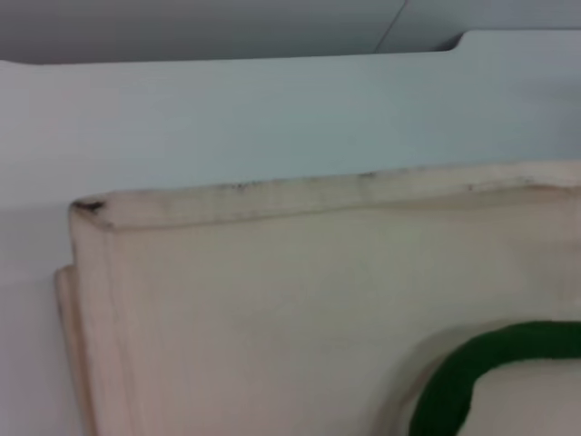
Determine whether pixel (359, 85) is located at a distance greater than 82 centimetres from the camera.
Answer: No.
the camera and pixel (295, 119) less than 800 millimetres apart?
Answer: Yes.
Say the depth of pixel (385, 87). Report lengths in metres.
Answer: It's about 0.444 metres away.
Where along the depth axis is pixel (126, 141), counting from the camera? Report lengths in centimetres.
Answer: Estimated at 36.7 centimetres.
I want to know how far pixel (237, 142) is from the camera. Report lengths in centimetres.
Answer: Roughly 39.0 centimetres from the viewpoint.
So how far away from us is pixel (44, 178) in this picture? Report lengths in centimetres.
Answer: The camera is 34.7 centimetres from pixel (44, 178).
